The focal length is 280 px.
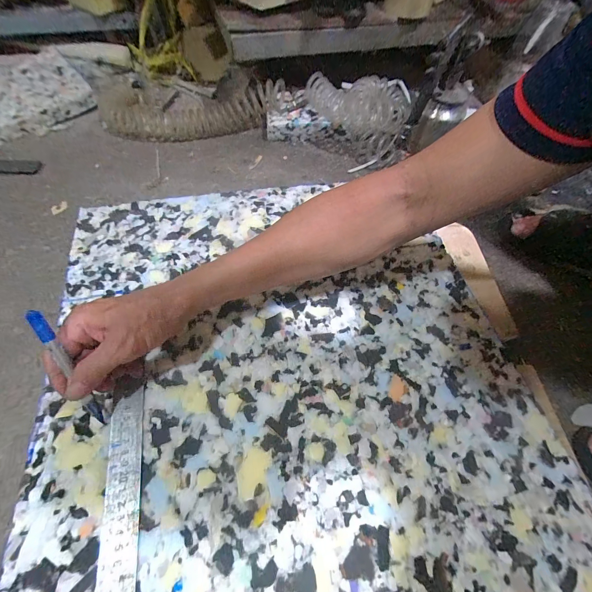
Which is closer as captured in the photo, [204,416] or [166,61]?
[204,416]

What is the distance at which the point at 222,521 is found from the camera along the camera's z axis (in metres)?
0.244

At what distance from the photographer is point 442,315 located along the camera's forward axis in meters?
0.355

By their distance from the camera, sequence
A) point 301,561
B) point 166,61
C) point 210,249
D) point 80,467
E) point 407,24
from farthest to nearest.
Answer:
1. point 166,61
2. point 407,24
3. point 210,249
4. point 80,467
5. point 301,561

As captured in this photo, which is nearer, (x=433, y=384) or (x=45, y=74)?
(x=433, y=384)

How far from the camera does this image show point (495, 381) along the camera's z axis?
0.316 metres

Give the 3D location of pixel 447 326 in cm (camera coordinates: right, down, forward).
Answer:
(18.5, 3.7, 34.8)

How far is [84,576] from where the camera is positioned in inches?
8.80

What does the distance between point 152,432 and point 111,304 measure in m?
0.129

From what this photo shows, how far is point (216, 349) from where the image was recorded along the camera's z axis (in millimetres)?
320

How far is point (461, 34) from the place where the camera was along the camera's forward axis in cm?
48.2

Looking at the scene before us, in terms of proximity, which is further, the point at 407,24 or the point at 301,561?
the point at 407,24

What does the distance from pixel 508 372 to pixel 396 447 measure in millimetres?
162

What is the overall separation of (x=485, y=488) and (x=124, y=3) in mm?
1191

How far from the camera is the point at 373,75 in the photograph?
0.672 m

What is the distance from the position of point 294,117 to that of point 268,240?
0.529m

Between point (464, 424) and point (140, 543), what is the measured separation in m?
0.315

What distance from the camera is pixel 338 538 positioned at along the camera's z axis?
241 mm

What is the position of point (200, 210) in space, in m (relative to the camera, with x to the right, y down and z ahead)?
(-0.142, -0.126, 0.423)

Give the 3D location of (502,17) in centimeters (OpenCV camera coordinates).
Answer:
(48.8, -65.7, 67.2)

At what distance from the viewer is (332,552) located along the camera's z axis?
0.775 ft

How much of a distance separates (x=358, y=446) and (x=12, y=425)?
42.1cm

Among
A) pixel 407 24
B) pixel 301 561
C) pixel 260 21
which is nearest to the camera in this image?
pixel 301 561
